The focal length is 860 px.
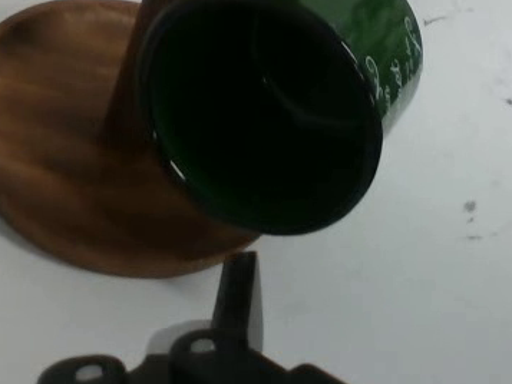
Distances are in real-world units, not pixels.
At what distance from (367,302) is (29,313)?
0.147 meters

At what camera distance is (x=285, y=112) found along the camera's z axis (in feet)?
1.198

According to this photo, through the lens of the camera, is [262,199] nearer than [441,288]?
Yes

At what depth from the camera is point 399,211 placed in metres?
0.432

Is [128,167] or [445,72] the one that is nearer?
[128,167]

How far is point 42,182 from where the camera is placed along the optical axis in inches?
13.65

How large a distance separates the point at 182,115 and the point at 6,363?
108 millimetres

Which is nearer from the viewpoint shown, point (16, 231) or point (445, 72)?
point (16, 231)

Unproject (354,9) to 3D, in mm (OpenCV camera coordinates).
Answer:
(33, -61, 287)

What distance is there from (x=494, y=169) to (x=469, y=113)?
0.134ft

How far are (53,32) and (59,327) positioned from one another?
137 mm

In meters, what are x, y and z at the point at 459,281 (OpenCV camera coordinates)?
(0.099, 0.044, 0.418)

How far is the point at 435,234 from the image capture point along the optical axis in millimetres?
431

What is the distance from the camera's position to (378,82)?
0.285 m

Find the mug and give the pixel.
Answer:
(277, 104)

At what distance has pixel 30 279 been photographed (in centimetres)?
33.8

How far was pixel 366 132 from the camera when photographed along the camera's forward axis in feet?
0.900

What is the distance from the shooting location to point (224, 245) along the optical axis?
0.358 metres
